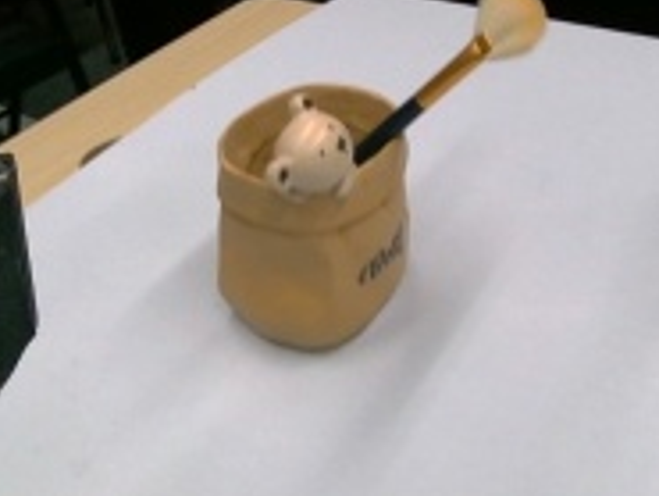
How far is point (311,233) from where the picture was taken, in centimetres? 27.9 cm
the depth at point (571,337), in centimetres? 31.2 cm
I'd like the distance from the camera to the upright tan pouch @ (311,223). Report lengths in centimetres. 27.6 cm
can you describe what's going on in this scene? a tan pot shaped like a little sack stands on a white surface, with a small animal figure's head at its rim and a soft-bristled brush leaning out of it. there's light wood along the upper left, and part of a dark object shows at the left edge.
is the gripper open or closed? can't tell, there's no gripper clearly visible in the photo.
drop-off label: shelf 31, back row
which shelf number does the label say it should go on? shelf 31
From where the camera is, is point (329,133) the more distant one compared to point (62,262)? No
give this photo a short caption brush in a tan sack-shaped pot
